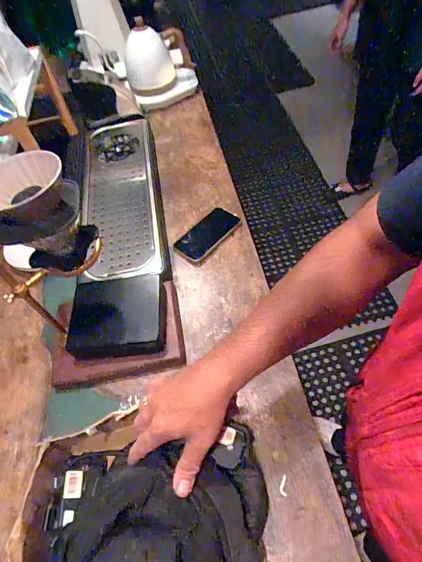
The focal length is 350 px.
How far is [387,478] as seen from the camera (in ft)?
1.063

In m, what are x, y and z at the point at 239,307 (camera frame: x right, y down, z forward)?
(0.051, 0.047, 0.629)

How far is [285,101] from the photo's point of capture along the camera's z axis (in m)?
0.608

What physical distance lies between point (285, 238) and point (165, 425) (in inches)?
30.21

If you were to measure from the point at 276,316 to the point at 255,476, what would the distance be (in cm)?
20.8

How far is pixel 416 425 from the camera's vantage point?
0.939 ft

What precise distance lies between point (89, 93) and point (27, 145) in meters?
0.288

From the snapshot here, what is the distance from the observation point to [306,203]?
3.186 ft

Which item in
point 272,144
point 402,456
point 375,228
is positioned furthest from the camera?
point 272,144

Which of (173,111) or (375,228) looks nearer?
(375,228)

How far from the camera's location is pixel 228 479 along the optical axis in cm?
42.2

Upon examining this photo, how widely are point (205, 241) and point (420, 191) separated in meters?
0.424

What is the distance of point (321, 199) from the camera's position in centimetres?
96.9

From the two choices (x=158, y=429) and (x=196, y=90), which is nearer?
(x=158, y=429)

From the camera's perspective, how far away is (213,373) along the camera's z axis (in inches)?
14.87

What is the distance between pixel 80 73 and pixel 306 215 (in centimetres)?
68.8

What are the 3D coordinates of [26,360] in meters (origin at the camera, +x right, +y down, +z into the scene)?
(-0.323, 0.140, 0.621)

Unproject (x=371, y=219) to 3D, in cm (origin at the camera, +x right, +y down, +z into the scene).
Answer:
(16.5, -6.3, 36.3)

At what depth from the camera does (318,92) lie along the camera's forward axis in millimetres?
641

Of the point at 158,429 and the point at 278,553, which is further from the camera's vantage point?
the point at 278,553

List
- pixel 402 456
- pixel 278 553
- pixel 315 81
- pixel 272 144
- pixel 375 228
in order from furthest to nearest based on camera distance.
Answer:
1. pixel 272 144
2. pixel 315 81
3. pixel 278 553
4. pixel 375 228
5. pixel 402 456

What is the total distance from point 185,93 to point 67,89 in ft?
1.016

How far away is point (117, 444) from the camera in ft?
1.670
